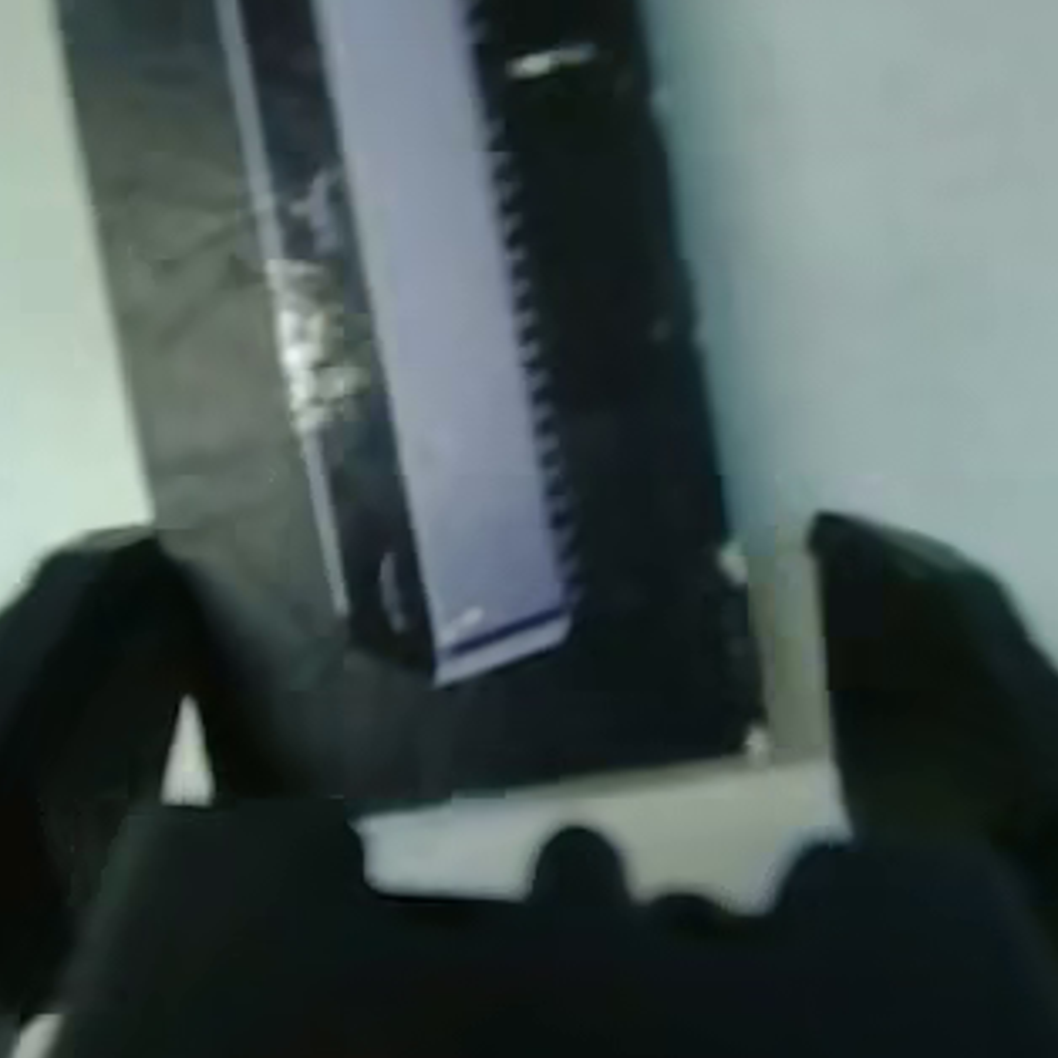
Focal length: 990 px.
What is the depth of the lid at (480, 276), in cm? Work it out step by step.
Physical size ≈ 5.4 cm
Endpoints: (120, 339), (678, 242)
Size in pixels = √((678 - 120)² + (339 - 242)²) = 566 px
Distance from the camera = focal length · physical size / size in pixels = 990 · 5.4 / 566 = 9.4 cm
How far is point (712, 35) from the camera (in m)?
0.110
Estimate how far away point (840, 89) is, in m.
0.110
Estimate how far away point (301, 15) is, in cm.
9.1
